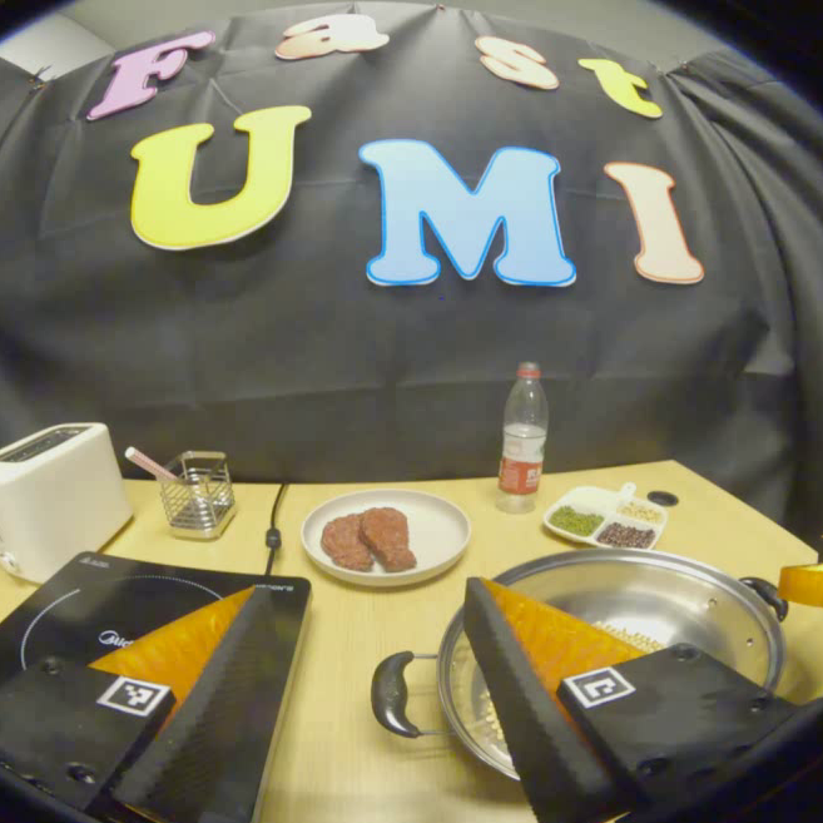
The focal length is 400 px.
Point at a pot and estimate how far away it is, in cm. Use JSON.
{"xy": [653, 596], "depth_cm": 26.3}
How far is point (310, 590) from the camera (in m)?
0.35
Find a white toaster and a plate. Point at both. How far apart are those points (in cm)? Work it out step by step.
White toaster: at (46, 494), depth ≈ 37.4 cm
Plate: at (436, 521), depth ≈ 52.9 cm
Gap across the image ≈ 49.4 cm
Depth gap = 52.9 - 37.4 = 15.5 cm
Straight-line distance = sqrt(gap across the image^2 + depth gap^2) = sqrt(49.4^2 + 15.5^2) = 51.8 cm
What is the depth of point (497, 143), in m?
0.53
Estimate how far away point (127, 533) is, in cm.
52.3
